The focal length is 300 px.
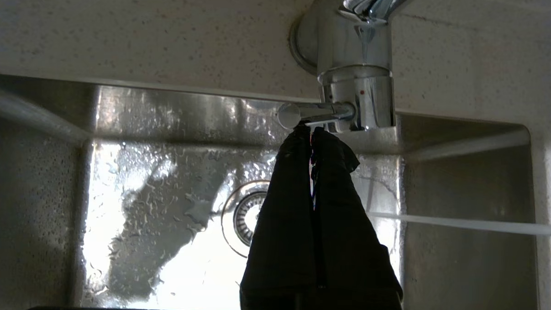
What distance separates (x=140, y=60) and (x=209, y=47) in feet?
0.156

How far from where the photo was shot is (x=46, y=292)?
31.6cm

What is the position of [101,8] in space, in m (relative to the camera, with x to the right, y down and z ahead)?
(-0.113, -0.095, 0.196)

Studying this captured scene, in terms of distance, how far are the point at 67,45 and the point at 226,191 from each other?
257 mm

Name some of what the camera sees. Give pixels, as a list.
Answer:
- chrome tap lever (306, 114)

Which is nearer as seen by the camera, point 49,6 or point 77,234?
point 49,6

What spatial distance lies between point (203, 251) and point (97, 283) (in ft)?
0.438

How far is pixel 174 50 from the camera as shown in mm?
208

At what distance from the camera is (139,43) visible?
202 millimetres

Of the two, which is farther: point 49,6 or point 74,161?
point 74,161

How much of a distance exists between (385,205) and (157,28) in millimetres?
389

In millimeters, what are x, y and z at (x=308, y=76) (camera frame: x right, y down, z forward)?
(25, -60, 230)

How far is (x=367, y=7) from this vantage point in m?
0.153

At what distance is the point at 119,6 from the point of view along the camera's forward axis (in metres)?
0.199

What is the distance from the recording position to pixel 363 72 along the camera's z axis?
0.528ft

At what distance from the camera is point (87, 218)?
0.373 metres

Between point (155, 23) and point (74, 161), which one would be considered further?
point (74, 161)

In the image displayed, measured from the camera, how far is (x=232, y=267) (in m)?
0.406
